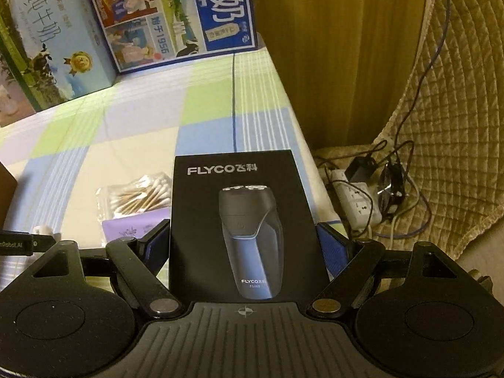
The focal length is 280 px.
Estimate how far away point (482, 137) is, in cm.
39.2
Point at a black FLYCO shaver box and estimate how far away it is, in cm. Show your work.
Location: (241, 221)
Edge pixels: (171, 227), (314, 227)
Size in pixels = 314 - 171 = 143 px
Real size ≈ 6.9 cm
Depth = focal length · real size / size in pixels = 280 · 6.9 / 143 = 13.5 cm
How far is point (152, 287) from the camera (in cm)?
6.4
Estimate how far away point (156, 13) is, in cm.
41.5
